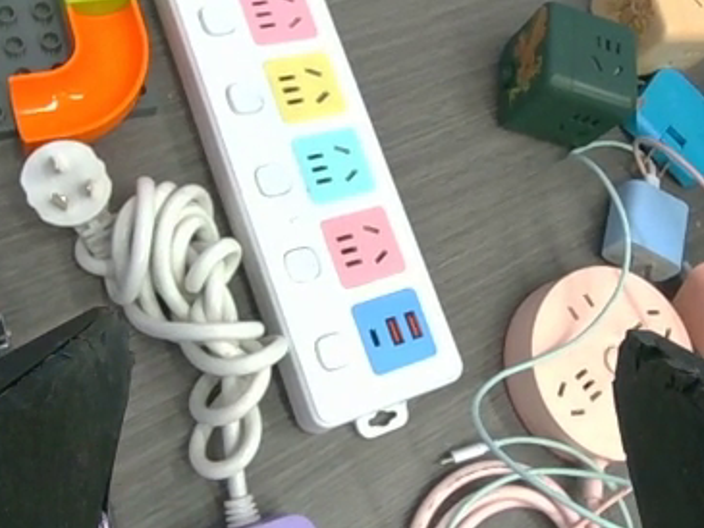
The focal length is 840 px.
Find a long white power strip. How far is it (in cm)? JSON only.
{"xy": [274, 99], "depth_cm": 39.8}
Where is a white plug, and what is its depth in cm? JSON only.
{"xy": [64, 180], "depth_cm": 33.6}
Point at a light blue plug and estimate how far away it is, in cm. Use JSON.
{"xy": [654, 209], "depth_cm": 46.9}
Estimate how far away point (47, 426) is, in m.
0.110
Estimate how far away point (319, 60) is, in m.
0.414
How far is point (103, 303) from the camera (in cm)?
37.1
